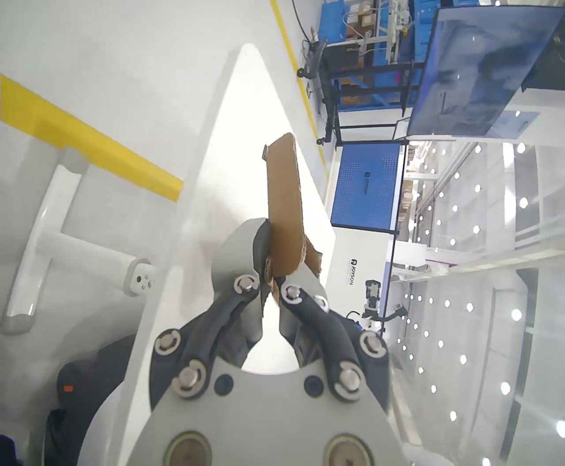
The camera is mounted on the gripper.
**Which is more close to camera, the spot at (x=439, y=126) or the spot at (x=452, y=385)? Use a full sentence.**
Depth-wise, of the spot at (x=439, y=126) and the spot at (x=452, y=385), the nearer is the spot at (x=439, y=126).

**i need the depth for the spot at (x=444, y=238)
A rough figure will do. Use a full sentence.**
In camera coordinates, the spot at (x=444, y=238) has a depth of 16 feet.

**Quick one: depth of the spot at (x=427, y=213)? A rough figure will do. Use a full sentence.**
In this image, the depth of the spot at (x=427, y=213) is roughly 17 feet.

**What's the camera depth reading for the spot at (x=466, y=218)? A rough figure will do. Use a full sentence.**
The distance from the camera to the spot at (x=466, y=218) is 14 feet.

